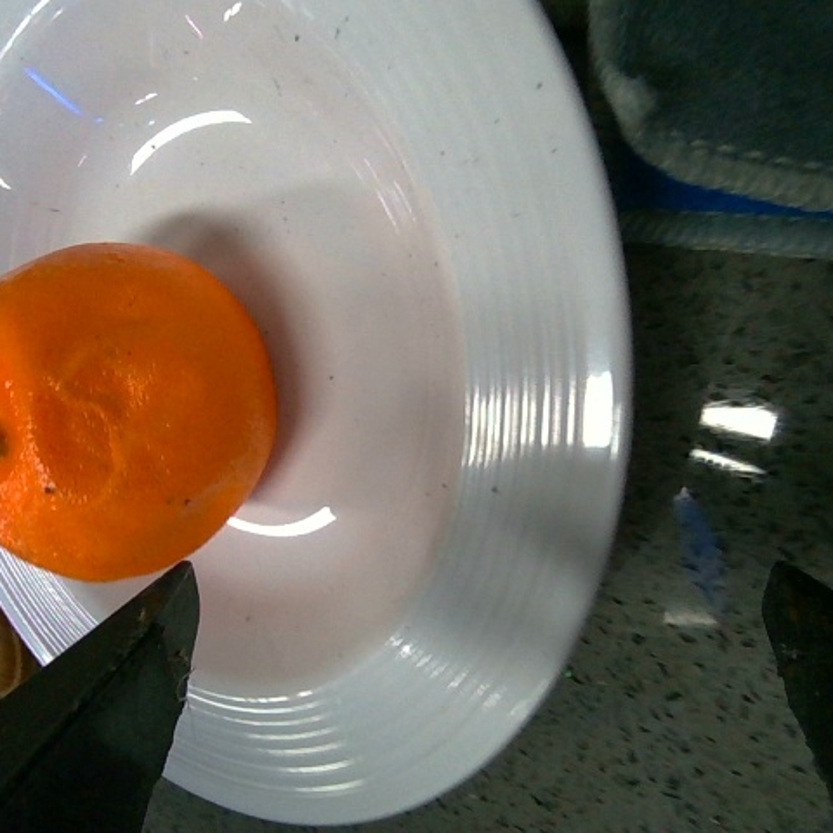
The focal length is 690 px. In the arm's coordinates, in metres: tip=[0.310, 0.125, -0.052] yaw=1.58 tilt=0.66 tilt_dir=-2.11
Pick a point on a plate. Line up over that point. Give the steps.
Plate: at (361, 658)
Going straight down, the gripper lands at: (520, 541)
Error right in the image ≈ -0.037 m
Error up in the image ≈ -0.036 m
Image right, in the arm's axes = (cos(yaw), sin(yaw)) = (cos(1.58), sin(1.58)) = (-0.009, 1.000)
Image up, in the arm's axes = (-sin(yaw), cos(yaw)) = (-1.000, -0.009)
Move = error right · image right + error up · image up = -0.037 · (-0.009, 1.000) + (-0.036) · (-1.000, -0.009) = (0.036, -0.037) m
New position = tip + move = (0.310, 0.125) + (0.036, -0.037) = (0.346, 0.088) m
Distance to move = √(0.036² + (-0.037)²) = 0.052 m
Lined up before moving (within 0.02 m)? 0.052 ≥ 0.02, so no
